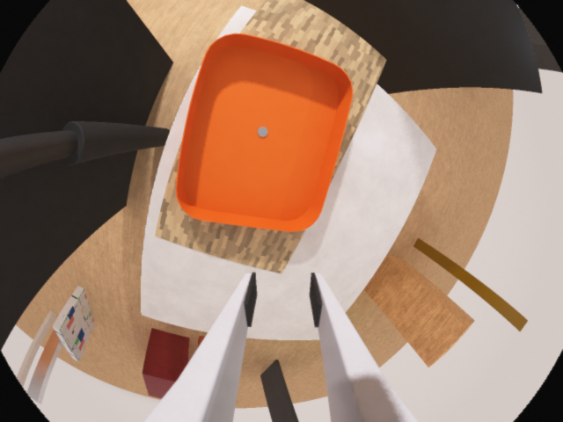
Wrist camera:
Operator: Which is at a greater distance from the camera, the tray seen at column 248, row 161 or pixel column 116, row 234? Reply in plain English.
Robot: Out of the tray seen at column 248, row 161 and pixel column 116, row 234, the one further from the camera is pixel column 116, row 234.
Operator: Which object lies further away from the lens, the coin seen at column 262, row 131 or pixel column 297, row 196? Reply in plain English.
Robot: Of the coin seen at column 262, row 131 and pixel column 297, row 196, the one farther from the camera is pixel column 297, row 196.
Operator: Pixel column 223, row 172 is less than 20 inches from camera, true? Yes or no?
Robot: yes
Operator: For this image, is the camera closer to pixel column 173, row 25 or not, when compared with pixel column 414, row 132? Yes or no?
Robot: no
